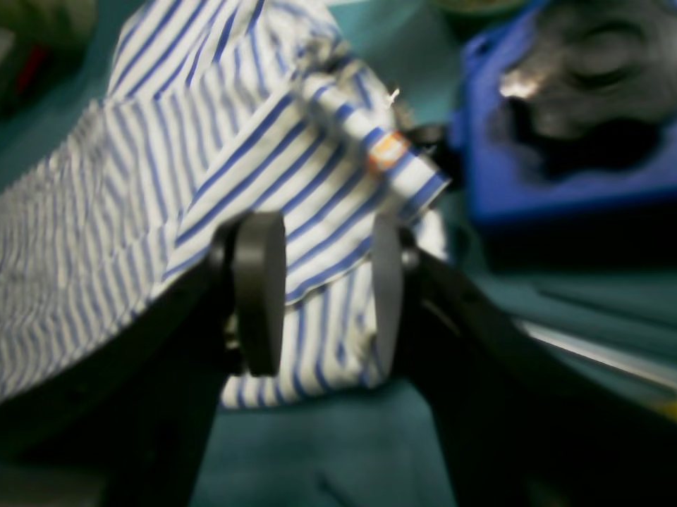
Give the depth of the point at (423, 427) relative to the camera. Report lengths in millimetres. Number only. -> 200
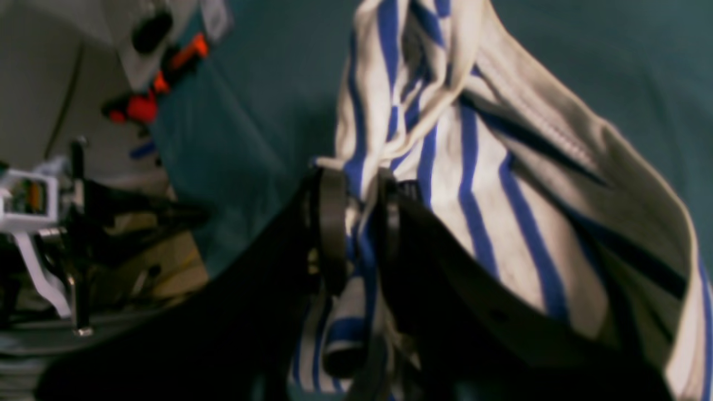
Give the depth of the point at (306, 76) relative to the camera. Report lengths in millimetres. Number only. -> 322
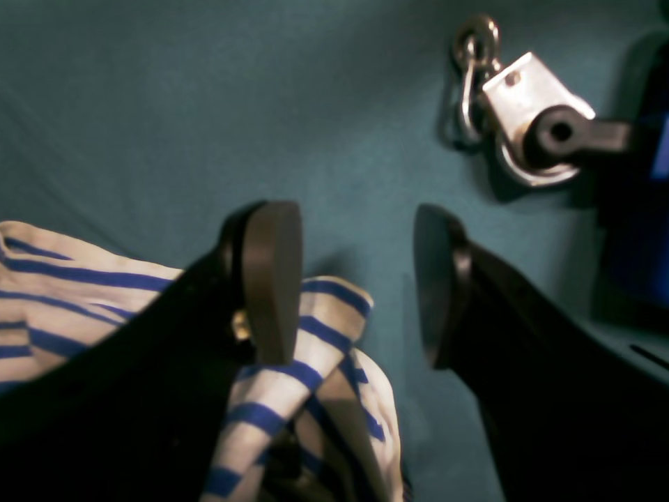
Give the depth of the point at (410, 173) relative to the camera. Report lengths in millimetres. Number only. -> 154
